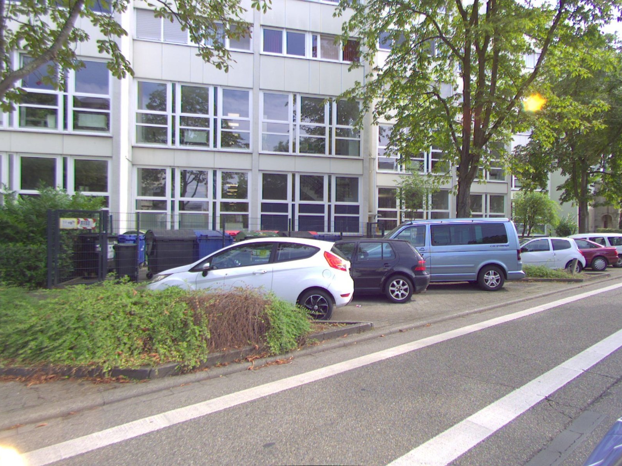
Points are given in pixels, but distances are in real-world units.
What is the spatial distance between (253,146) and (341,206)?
16.4 ft

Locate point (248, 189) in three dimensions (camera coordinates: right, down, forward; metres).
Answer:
(-2.91, -1.96, 18.01)

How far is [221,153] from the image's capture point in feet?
58.3

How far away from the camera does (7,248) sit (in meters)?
9.09

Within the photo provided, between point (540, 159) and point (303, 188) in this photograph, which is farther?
point (540, 159)

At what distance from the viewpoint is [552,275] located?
1247 centimetres

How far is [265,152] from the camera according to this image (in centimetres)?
1814

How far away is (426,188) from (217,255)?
61.2 feet

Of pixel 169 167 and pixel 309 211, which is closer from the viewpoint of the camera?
pixel 169 167

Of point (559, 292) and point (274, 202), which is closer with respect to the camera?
point (559, 292)

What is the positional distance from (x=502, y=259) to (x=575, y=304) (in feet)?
7.72

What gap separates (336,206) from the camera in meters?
19.0

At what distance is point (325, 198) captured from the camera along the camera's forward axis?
1887cm

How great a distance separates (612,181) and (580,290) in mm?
17883

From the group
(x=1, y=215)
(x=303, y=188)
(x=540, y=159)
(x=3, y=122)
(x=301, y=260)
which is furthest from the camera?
(x=540, y=159)

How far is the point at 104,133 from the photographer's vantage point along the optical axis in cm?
1518

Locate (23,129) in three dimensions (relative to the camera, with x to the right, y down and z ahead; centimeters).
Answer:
(-1070, -371, 1461)

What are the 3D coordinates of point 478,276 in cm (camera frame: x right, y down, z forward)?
(460, 114, 1047)

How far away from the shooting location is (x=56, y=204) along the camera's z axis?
1074cm

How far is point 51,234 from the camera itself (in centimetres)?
1006

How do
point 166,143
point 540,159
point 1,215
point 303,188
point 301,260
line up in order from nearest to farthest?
point 301,260 < point 1,215 < point 166,143 < point 303,188 < point 540,159

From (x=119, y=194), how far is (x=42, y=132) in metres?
3.45

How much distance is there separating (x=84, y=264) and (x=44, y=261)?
1.71 m
